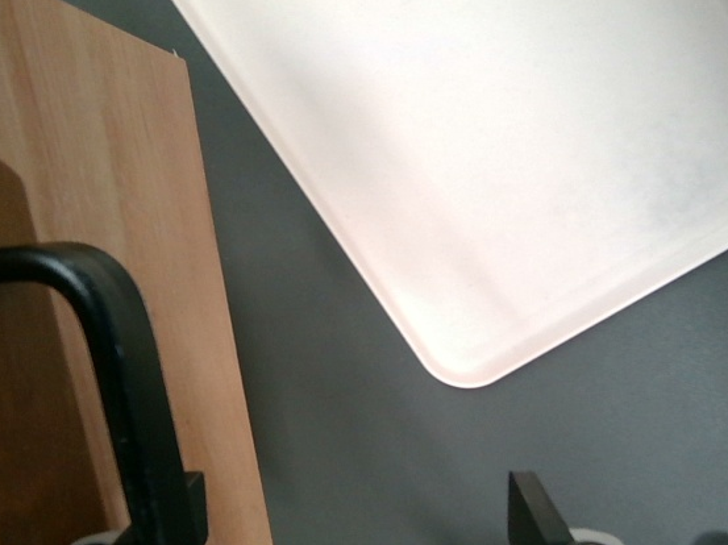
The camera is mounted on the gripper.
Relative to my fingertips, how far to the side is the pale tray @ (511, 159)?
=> 8.8 cm to the right
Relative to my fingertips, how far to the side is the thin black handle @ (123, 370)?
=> 4.0 cm to the left
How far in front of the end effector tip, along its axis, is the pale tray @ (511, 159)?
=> around 18.0 cm
